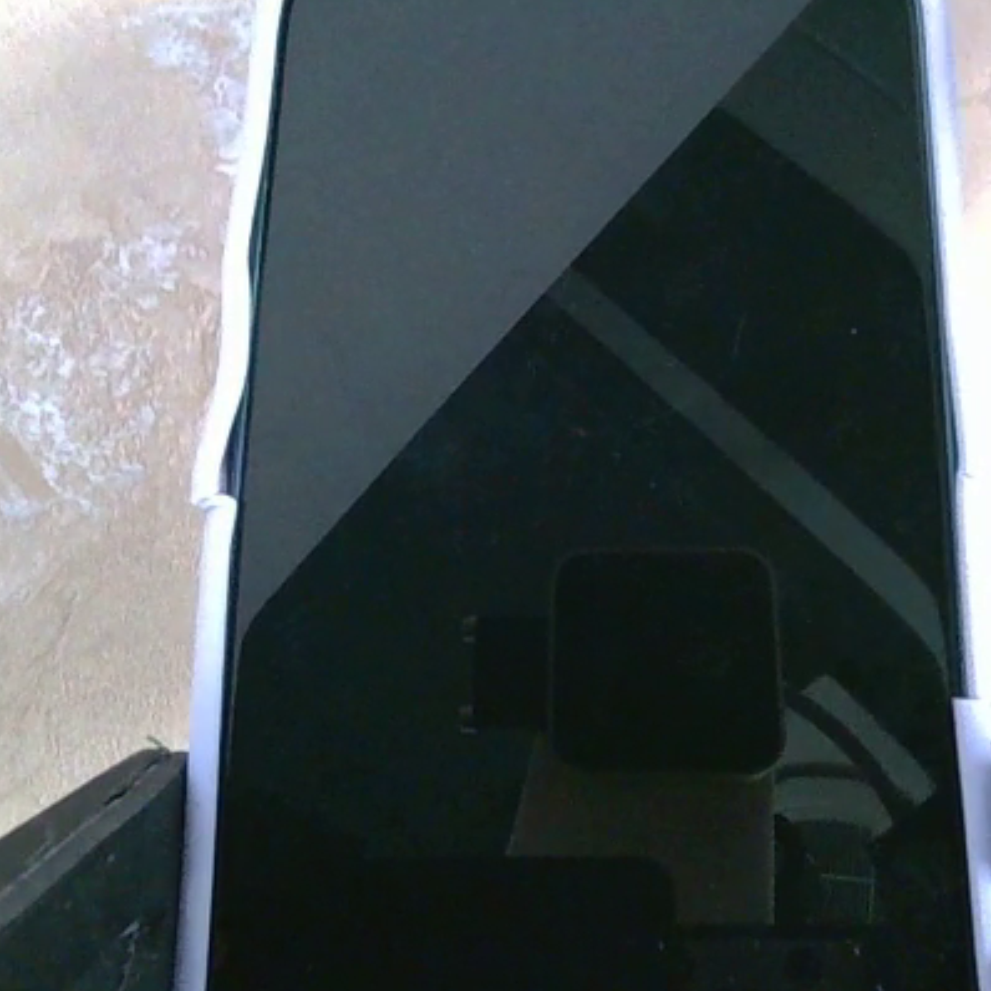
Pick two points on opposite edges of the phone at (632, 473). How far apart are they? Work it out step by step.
Actual span ~ 7.5 cm
Edge pixels: (197, 473), (957, 473)
Apparent span = 957 - 197 = 760 px
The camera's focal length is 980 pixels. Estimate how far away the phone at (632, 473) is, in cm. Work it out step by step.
Distance from the camera = focal length * actual span / apparent span = 980 * 7.5 / 760 = 9.7 cm
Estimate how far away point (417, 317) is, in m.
0.101
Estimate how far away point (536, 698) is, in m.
0.093
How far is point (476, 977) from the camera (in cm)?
8.9
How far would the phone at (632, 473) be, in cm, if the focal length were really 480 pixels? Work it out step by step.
Distance from the camera = focal length * actual span / apparent span = 480 * 7.5 / 760 = 4.7 cm
